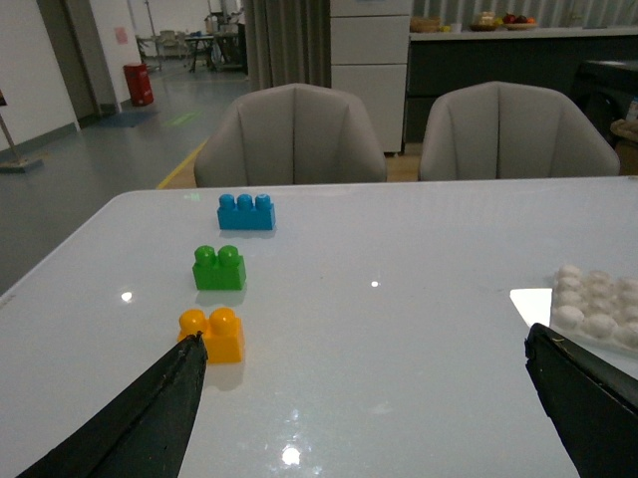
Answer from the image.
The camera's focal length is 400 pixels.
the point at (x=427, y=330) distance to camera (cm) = 47.1
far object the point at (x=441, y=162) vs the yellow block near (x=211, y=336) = point at (x=441, y=162)
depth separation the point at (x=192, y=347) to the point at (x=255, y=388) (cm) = 30.9
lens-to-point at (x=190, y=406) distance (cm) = 9.2
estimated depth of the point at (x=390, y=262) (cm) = 60.4
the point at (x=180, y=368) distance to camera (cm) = 8.8
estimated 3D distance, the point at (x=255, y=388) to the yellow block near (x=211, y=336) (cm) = 7.1
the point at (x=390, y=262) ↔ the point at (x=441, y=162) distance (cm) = 43.0
